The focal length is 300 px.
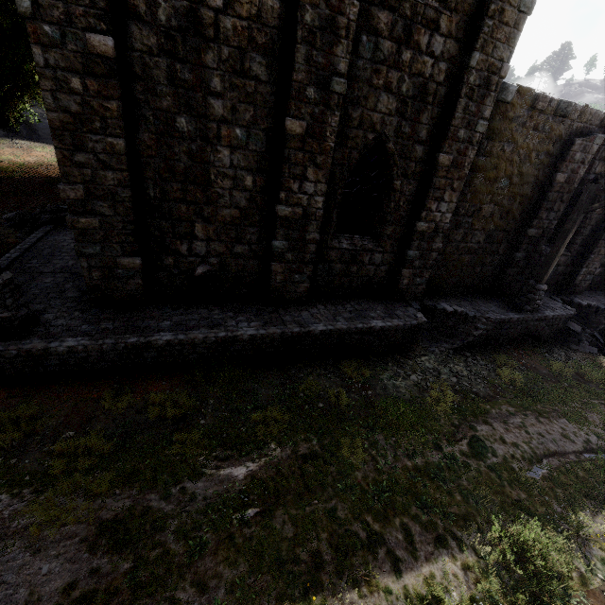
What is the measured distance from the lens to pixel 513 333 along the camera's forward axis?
1164 centimetres

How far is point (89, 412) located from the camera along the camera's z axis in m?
6.21

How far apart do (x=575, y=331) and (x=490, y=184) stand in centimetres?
840

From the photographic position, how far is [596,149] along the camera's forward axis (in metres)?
10.6

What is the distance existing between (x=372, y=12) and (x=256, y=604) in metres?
11.2

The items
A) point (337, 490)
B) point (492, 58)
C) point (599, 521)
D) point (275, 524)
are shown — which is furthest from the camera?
point (492, 58)

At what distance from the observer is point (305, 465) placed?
5.97 m

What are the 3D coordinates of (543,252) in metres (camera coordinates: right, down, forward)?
(10.35, -2.13, 13.01)

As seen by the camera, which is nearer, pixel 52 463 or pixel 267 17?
pixel 52 463

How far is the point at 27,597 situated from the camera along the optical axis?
3771 millimetres

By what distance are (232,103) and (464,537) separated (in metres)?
9.87

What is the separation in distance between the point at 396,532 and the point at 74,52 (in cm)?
1032

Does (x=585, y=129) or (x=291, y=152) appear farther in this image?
(x=585, y=129)

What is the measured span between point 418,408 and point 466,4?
10138 mm

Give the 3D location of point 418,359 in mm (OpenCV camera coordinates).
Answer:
(3846, 1899, 10047)

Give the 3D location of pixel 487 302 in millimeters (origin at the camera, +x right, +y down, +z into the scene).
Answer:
(7527, 19, 12320)

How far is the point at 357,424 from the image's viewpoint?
23.5 ft

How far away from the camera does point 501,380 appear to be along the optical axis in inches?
388

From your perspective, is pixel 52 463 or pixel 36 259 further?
pixel 36 259

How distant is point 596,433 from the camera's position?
8.39m

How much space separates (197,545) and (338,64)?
31.5 feet

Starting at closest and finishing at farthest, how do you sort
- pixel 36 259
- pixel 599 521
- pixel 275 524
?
pixel 275 524, pixel 599 521, pixel 36 259

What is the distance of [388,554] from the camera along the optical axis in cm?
491
